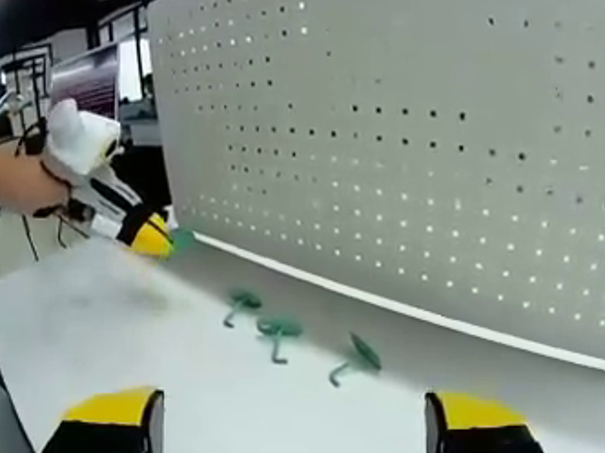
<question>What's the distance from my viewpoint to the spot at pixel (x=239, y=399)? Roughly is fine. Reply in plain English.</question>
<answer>Depth: 12 inches.</answer>
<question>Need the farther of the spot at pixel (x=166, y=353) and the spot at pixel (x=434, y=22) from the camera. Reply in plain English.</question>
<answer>The farther one is the spot at pixel (x=166, y=353).</answer>
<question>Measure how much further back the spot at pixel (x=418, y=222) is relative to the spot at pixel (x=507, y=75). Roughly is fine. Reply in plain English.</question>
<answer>4 inches farther.</answer>
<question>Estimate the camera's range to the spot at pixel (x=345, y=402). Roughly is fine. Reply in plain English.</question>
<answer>I'd estimate 11 inches.</answer>
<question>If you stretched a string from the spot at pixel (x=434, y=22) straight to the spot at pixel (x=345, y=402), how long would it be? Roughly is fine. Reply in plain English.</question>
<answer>Somewhere around 12 inches.</answer>
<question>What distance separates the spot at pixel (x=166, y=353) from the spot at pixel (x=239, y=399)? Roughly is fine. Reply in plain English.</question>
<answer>roughly 4 inches</answer>
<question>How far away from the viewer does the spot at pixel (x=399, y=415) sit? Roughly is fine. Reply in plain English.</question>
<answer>Roughly 11 inches.</answer>
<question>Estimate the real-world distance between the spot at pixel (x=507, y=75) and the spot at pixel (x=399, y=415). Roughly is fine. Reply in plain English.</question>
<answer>~11 inches</answer>
